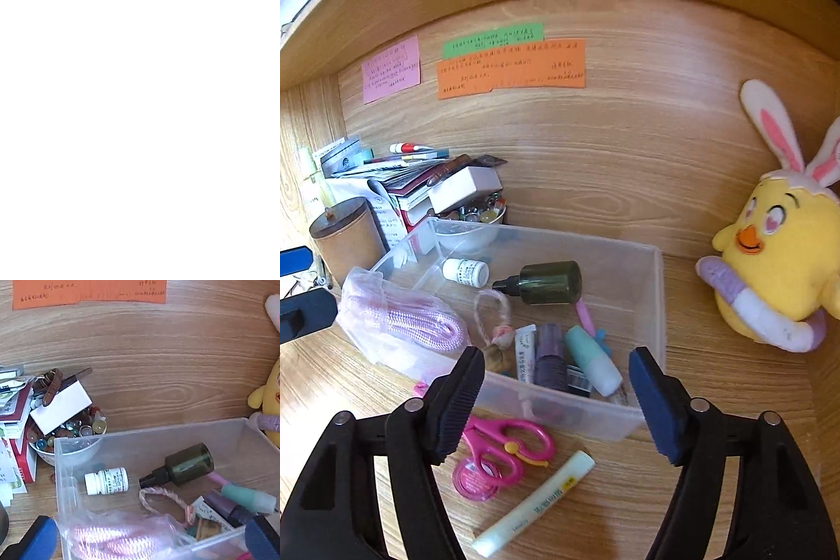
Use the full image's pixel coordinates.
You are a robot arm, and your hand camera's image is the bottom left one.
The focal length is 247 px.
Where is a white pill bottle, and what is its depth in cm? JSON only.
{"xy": [108, 481], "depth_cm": 28.3}
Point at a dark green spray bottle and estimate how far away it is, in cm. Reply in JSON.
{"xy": [186, 465], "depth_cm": 29.8}
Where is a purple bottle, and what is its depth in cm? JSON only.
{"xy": [226, 508], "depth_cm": 26.7}
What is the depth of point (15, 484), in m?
0.28
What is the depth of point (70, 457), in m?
0.28
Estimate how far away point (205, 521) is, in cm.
24.2
